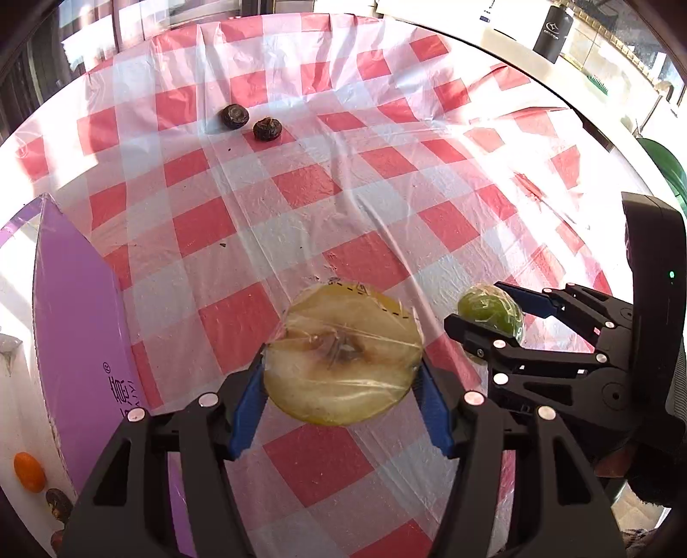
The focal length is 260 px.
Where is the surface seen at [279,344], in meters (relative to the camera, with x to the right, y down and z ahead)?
(-0.025, 0.025, 0.102)

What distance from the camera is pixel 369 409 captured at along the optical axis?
88mm

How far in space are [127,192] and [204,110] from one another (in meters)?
0.149

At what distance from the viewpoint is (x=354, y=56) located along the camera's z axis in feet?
1.042

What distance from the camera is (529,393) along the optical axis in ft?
0.262

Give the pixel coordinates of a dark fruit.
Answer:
[57,502]

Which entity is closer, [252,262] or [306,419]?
[306,419]

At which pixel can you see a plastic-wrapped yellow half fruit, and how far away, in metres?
(344, 354), 0.098 metres

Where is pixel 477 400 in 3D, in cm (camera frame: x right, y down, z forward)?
(4.4, 3.8, 7.2)

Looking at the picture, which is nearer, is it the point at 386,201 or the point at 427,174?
the point at 386,201

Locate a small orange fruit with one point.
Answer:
[27,472]

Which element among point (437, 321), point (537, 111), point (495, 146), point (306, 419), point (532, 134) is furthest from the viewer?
point (495, 146)

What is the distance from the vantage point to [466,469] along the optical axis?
0.158ft

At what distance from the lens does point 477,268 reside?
24.2cm

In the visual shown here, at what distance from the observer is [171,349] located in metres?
0.168

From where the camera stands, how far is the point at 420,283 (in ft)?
0.735

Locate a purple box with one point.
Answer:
[72,335]

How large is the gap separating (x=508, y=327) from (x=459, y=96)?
398mm

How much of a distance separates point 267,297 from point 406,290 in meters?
0.114

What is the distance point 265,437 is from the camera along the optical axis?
0.499 ft
